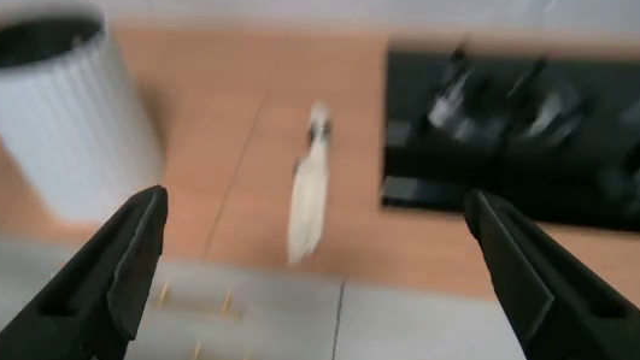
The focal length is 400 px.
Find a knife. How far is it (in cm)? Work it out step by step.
Location: (310, 190)
Edge pixels: (293, 181), (328, 185)
Apparent size = √((328 − 293)² + (185 − 181)²) = 35 px
True size ≈ 4.4 cm
Distance = focal length × true size ÷ apparent size = 400 × 4.4 ÷ 35 = 50.3 cm
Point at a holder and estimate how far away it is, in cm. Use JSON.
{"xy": [58, 107], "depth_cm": 34.7}
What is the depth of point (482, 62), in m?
0.65
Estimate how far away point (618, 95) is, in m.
0.59
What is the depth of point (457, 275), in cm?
42.8
